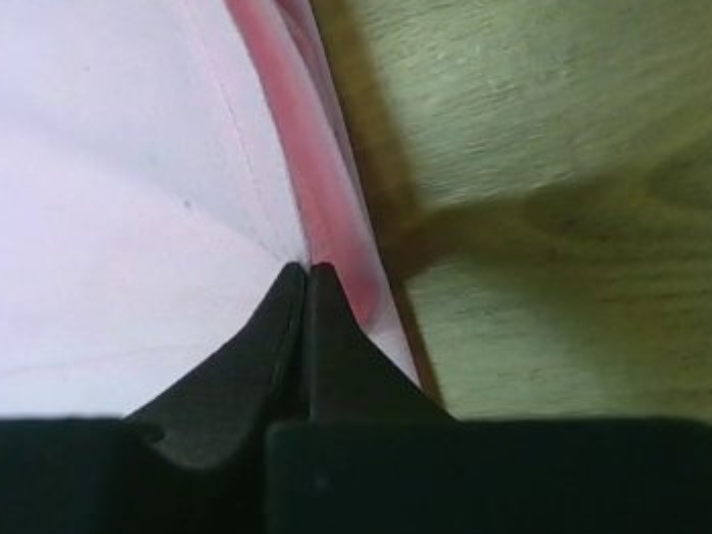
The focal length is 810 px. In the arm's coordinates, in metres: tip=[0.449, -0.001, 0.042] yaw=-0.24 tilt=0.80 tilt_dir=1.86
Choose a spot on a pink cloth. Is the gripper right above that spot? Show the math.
Pink cloth: at (19, 210)
Spot straight below the gripper: (363, 249)
Error right in the picture ≈ -0.096 m
Error up in the picture ≈ -0.001 m
Picture right, in the arm's axes = (cos(yaw), sin(yaw)) = (cos(-0.24), sin(-0.24)) = (0.971, -0.238)
Picture up, in the arm's axes = (-sin(yaw), cos(yaw)) = (0.238, 0.971)
Move = error right × picture right + error up × picture up = -0.096 × (0.971, -0.238) + (-0.001) × (0.238, 0.971) = (-0.093, 0.022) m
New position = tip + move = (0.449, -0.001) + (-0.093, 0.022) = (0.356, 0.021) m
Distance to move = √((-0.093)² + 0.022²) = 0.096 m
Lined up (within 0.02 m)? 0.096 ≥ 0.02, so no
